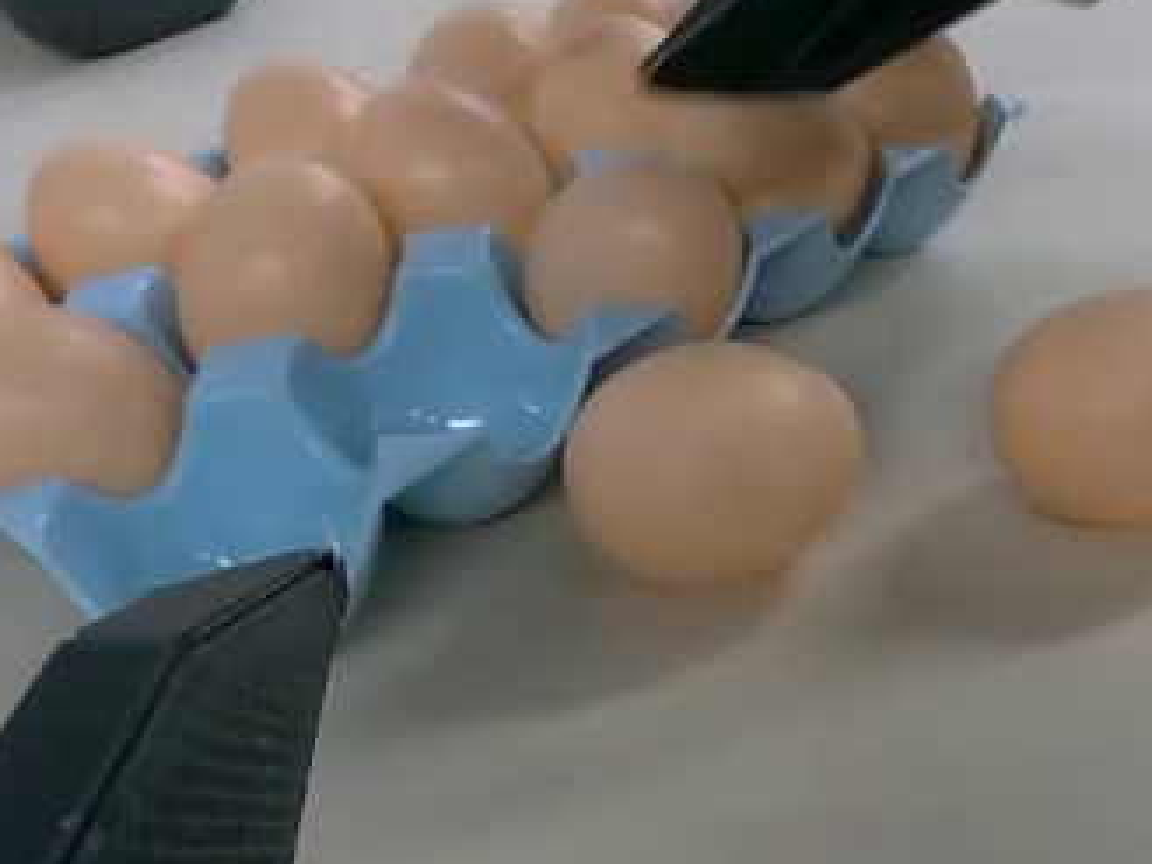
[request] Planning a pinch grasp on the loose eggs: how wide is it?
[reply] about 4.8 centimeters
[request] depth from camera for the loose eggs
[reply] about 21.1 centimeters
